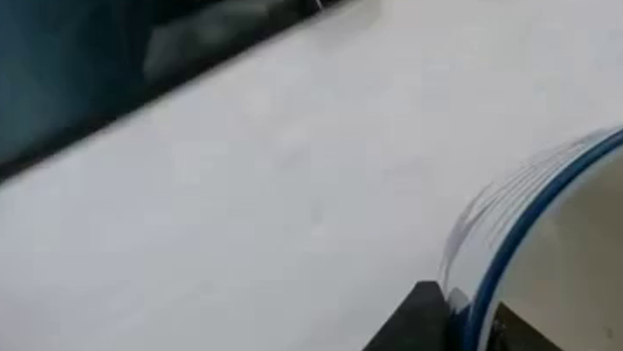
Input: Let me know the depth of the surface at (419, 165). A rough figure will do. Tell me briefly.
Output: About 28 centimeters from the camera.
Input: Let me know the depth of the surface at (382, 195). A rough figure will do. Tell me briefly.
Output: About 27 centimeters from the camera.
Input: Let me know the depth of the surface at (309, 120). A rough figure will do. Tell me briefly.
Output: About 30 centimeters from the camera.
Input: Let me know the depth of the surface at (379, 84). A rough figure will do. Tell me briefly.
Output: About 31 centimeters from the camera.
